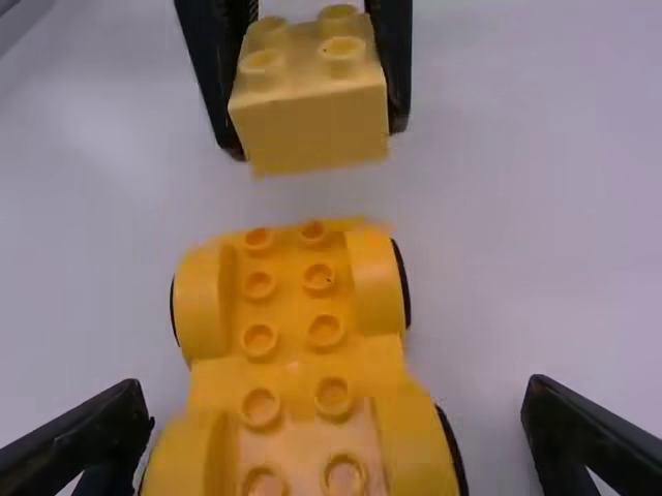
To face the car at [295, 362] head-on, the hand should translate 0.01 m to the left and 0.01 m up.
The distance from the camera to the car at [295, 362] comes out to 0.10 m.
